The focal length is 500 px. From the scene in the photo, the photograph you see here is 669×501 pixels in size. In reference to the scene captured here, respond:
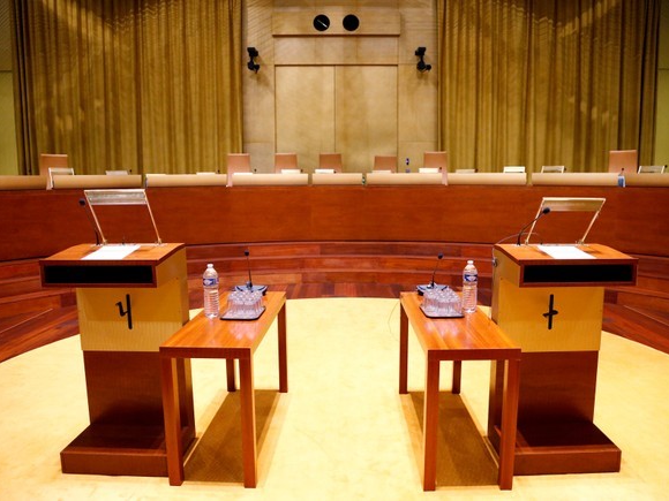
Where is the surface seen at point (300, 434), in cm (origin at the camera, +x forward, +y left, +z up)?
(219, 15, -81)

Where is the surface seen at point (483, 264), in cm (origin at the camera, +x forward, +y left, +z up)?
(493, -149, -14)

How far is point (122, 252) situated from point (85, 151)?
7.25 m

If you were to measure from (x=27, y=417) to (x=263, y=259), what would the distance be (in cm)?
295

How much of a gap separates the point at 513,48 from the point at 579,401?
289 inches

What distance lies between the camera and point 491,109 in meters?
8.10

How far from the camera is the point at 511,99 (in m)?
8.06

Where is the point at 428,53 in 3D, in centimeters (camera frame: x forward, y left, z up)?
(816, -155, 325)

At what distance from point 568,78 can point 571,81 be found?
2.6 inches

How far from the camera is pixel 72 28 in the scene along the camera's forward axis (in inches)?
314

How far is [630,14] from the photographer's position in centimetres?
772

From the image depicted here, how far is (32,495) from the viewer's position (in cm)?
178

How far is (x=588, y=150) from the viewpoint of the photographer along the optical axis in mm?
8165

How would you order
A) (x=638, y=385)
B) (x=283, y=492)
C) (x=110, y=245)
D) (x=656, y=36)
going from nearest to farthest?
(x=283, y=492) < (x=110, y=245) < (x=638, y=385) < (x=656, y=36)

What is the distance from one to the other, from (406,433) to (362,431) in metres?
0.19

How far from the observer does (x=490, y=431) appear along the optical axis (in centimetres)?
207

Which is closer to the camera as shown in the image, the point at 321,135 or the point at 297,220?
the point at 297,220

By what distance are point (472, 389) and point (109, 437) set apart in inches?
69.1

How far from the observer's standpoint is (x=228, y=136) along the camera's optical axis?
8.26m

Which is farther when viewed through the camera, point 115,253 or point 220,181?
point 220,181

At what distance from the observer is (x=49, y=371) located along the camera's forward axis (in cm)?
294

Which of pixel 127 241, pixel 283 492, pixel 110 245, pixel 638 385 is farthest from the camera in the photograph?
pixel 127 241

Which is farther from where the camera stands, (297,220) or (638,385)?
(297,220)
